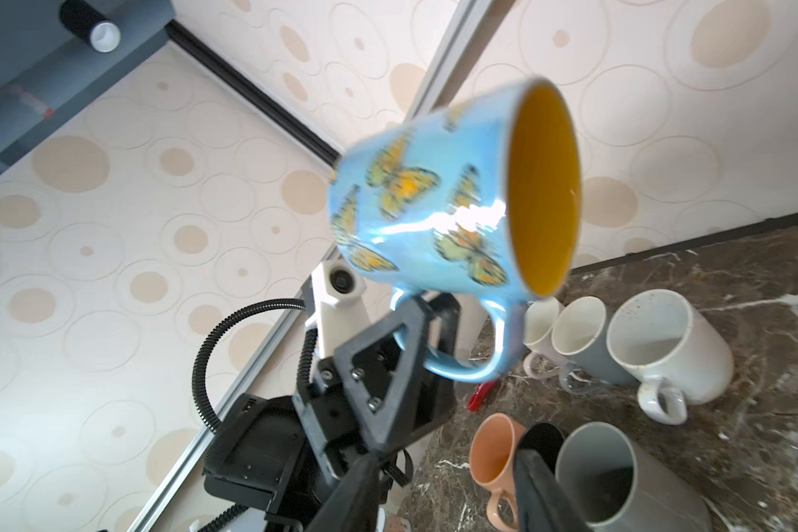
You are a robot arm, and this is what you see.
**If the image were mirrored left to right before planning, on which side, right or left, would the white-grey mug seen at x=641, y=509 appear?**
left

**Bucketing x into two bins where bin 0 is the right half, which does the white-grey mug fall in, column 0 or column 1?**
column 0

